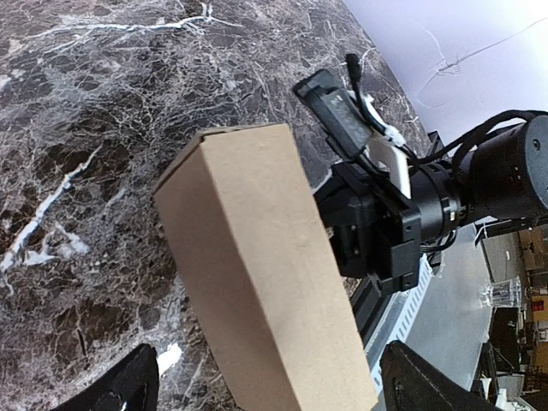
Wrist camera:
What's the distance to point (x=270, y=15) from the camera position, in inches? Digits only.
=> 13.0
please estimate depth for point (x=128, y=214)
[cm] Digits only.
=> 18.2
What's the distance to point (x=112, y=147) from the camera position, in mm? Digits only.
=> 185
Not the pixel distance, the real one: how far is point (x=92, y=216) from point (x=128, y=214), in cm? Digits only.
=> 2.6
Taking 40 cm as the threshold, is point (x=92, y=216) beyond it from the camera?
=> no
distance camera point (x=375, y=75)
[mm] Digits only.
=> 464
